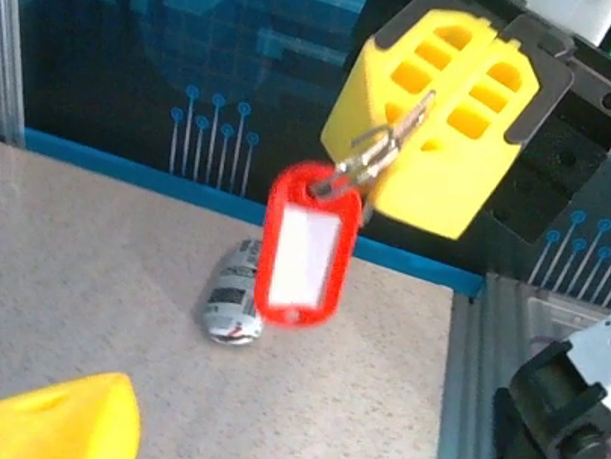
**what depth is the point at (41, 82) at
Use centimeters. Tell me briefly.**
86.0 centimetres or so.

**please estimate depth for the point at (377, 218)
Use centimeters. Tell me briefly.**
Around 82.0 centimetres.

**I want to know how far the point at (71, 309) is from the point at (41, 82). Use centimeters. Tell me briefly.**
That's roughly 39.1 centimetres.

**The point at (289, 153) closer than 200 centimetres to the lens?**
Yes.

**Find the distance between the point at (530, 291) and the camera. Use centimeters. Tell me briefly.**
I'd estimate 79.2 centimetres.

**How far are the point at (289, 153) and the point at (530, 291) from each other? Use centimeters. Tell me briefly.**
Just about 38.2 centimetres.

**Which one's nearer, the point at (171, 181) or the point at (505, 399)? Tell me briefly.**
Should be the point at (505, 399).

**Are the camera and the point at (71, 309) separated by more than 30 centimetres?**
Yes.

